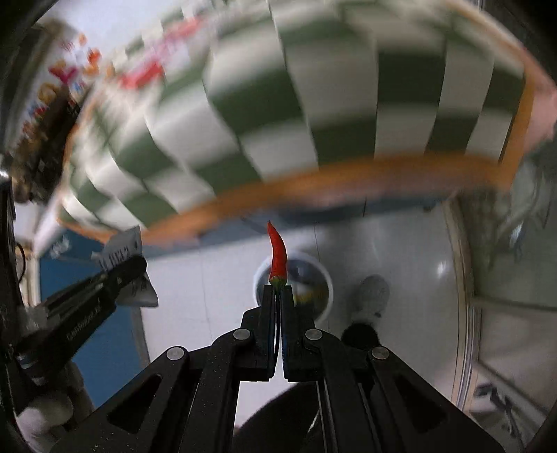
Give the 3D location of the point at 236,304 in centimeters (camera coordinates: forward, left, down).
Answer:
(94.1, 17.7, 30.0)

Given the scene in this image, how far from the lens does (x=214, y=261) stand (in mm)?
1010

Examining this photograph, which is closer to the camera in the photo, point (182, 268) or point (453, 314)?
point (453, 314)

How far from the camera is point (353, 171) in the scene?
271mm

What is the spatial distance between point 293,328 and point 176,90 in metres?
0.221

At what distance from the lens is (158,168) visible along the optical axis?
0.230m

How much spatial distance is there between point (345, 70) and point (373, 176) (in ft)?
0.585

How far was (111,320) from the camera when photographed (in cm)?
95.2

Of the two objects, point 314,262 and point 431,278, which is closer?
point 314,262

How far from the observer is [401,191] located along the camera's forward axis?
327 millimetres

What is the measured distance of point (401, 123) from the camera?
0.183 meters

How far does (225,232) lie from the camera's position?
626mm

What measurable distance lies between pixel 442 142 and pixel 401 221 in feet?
2.171

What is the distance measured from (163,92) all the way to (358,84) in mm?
192

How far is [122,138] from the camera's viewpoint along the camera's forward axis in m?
0.184

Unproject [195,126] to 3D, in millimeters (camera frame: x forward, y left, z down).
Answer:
(184, 79, -110)

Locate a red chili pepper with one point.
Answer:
[277,254]

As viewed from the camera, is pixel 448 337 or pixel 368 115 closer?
pixel 368 115
